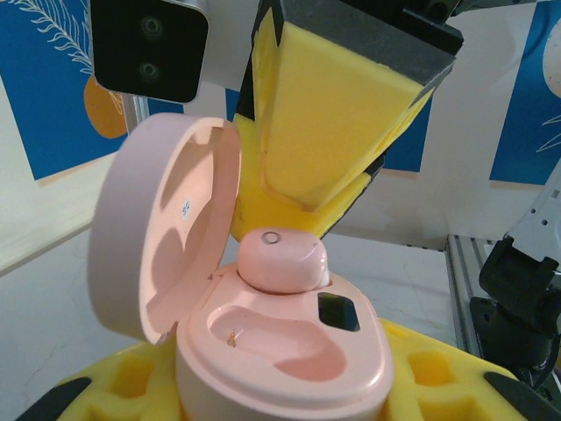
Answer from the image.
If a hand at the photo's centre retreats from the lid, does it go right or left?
right
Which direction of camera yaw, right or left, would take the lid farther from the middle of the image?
right
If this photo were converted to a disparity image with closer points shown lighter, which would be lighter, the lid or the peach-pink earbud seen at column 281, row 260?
the lid
